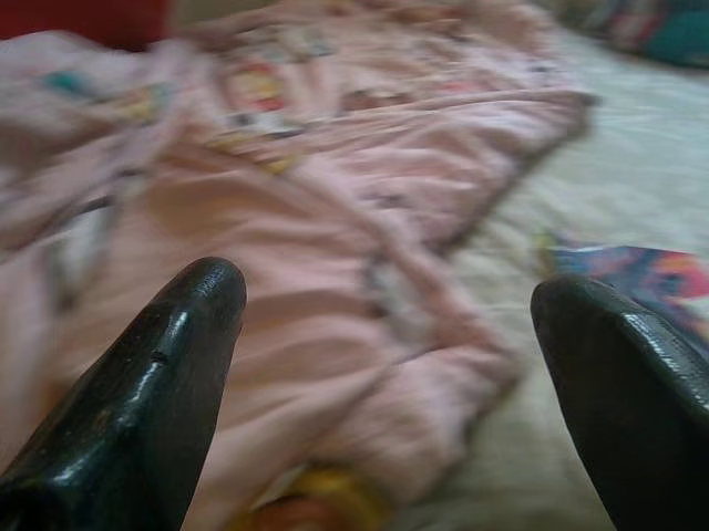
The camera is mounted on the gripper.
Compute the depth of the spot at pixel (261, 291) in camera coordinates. approx. 22.7 cm
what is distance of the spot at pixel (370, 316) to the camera approx. 22.9 cm
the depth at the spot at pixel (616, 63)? approx. 95.3 cm
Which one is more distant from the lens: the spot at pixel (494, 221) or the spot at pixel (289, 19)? the spot at pixel (289, 19)
